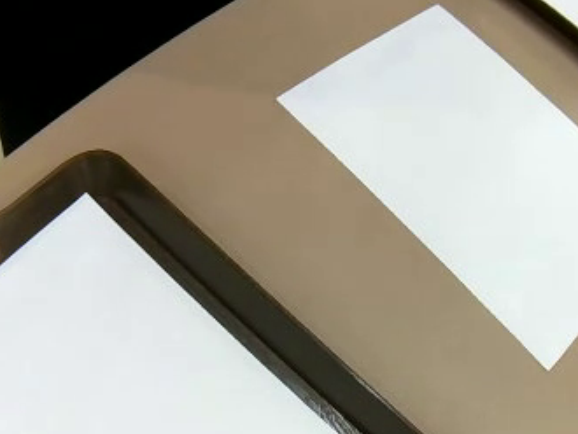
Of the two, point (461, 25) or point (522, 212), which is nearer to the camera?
point (522, 212)

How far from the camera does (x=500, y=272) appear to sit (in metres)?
0.456

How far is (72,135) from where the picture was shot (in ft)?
1.508

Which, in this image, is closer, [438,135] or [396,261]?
[396,261]

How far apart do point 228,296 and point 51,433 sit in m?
0.143

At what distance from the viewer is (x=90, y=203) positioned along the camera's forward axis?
42.7 cm

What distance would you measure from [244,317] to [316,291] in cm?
5.5

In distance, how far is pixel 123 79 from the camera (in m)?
0.488

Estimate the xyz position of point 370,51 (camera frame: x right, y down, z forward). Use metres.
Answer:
(0.069, -0.146, 0.541)

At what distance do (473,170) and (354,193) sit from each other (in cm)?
10.6

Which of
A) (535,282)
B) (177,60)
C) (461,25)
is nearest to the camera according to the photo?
(535,282)

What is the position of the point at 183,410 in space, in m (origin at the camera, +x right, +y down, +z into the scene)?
(-0.066, 0.117, 0.372)

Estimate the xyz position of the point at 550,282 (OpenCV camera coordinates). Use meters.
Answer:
(0.202, 0.047, 0.458)

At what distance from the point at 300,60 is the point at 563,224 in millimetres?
256

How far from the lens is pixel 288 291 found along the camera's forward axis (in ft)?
1.393

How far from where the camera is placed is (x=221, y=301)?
406 millimetres

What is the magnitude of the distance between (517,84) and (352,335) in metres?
0.297

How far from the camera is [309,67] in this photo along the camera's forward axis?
521 millimetres

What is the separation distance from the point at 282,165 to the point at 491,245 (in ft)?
0.555

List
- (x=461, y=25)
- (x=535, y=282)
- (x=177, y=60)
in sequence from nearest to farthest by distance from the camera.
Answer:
(x=535, y=282), (x=177, y=60), (x=461, y=25)

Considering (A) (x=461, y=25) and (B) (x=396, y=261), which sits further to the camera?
(A) (x=461, y=25)

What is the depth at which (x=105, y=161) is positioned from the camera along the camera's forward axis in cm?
42.2

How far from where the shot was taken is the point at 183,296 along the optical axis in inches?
15.96
